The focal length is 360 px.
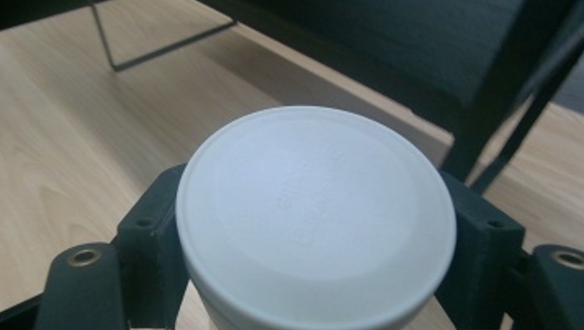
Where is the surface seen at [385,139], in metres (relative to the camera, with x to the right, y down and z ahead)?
(0.024, -0.007, 0.094)

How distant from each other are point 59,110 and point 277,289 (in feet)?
1.822

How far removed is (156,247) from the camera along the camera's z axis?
71 mm

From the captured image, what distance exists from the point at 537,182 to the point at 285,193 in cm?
48.7

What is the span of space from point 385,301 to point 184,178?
0.163 ft

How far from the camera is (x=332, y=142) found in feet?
0.302

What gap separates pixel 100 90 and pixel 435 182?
0.572 metres

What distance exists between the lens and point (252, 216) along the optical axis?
0.076 metres

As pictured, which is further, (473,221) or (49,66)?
(49,66)

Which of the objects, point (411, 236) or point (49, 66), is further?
point (49, 66)

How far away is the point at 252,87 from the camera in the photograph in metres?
0.568

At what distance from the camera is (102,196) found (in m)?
0.390

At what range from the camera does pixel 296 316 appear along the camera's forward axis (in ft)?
0.206

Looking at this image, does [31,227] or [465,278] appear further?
[31,227]

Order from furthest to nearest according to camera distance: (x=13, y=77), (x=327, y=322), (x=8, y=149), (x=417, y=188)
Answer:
(x=13, y=77)
(x=8, y=149)
(x=417, y=188)
(x=327, y=322)

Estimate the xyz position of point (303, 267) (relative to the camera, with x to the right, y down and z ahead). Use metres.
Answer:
(0.002, 0.020, 0.069)

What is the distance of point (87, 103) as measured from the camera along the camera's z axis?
1.670 feet

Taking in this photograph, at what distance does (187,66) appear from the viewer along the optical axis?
60.4cm

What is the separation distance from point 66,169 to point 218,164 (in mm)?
420

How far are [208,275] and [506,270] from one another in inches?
2.45

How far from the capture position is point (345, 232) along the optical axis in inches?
2.97

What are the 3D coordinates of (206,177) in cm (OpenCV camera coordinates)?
(-2.0, 0.3, 8.2)

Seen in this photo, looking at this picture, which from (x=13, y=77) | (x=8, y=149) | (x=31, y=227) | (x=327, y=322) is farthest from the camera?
(x=13, y=77)
